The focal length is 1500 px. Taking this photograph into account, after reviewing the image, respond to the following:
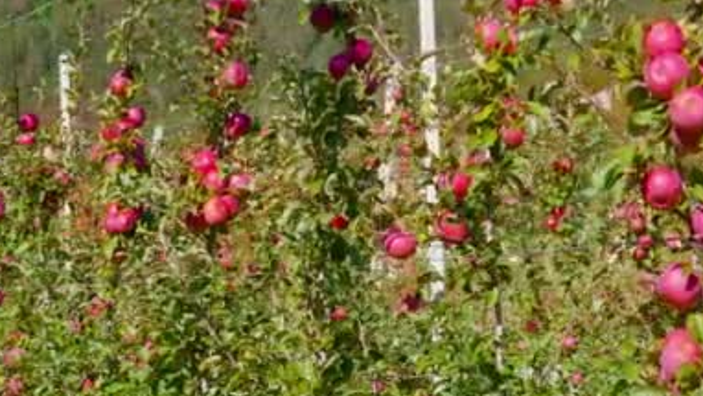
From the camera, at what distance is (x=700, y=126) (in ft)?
7.91

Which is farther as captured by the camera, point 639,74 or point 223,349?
point 223,349

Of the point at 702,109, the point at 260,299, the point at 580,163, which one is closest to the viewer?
the point at 702,109

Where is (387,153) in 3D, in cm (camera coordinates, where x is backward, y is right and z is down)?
(-388, 9, -11)

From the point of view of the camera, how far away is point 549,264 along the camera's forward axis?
3366 millimetres

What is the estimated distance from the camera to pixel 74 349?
5.81 m

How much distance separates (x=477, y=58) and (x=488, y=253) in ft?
2.40

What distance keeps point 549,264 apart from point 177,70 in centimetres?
191

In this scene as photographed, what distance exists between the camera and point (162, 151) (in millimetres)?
5356

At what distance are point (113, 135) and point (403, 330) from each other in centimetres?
116

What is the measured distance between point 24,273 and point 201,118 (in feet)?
6.69

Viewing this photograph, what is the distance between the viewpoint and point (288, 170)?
3.79 metres

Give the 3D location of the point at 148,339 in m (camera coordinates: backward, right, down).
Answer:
(-4.53, -0.62, 0.43)

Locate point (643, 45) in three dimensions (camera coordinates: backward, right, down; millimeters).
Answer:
(-2482, 481, -252)

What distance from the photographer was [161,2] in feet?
16.4

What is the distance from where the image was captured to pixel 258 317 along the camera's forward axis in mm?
4276

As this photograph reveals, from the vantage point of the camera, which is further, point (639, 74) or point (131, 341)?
point (131, 341)

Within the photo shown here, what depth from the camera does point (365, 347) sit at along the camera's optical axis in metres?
3.82

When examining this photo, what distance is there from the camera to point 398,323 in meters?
5.06

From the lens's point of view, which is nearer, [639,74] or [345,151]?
[639,74]

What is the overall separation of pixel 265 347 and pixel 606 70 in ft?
5.83

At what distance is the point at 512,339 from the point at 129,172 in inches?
59.4

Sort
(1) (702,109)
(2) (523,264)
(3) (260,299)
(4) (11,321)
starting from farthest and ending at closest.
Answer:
1. (4) (11,321)
2. (3) (260,299)
3. (2) (523,264)
4. (1) (702,109)
